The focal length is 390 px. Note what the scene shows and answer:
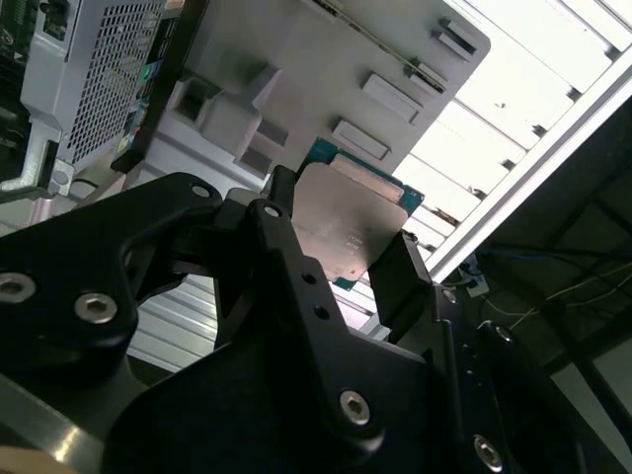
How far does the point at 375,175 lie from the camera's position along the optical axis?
0.14m

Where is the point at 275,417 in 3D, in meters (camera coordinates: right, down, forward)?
(-0.006, 0.029, 0.063)

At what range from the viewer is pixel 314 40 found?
1.081 ft

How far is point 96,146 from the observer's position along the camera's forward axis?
0.960 ft

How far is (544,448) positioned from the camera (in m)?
0.09

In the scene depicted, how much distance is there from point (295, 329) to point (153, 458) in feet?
0.10

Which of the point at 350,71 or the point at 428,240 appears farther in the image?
the point at 428,240

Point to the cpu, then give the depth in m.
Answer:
[348,212], 0.141 m

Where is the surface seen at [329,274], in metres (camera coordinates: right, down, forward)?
(0.006, 0.016, 0.156)

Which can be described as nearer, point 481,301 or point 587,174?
point 587,174

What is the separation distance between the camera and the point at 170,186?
0.10 meters

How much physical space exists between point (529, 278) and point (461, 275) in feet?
0.82

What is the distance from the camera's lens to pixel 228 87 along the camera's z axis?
1.157 ft

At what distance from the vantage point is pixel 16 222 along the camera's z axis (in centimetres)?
24.7

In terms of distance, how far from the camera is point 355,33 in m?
0.33

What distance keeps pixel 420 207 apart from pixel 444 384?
35.4 cm

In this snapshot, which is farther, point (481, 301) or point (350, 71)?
point (481, 301)

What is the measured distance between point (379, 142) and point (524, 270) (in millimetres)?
1283
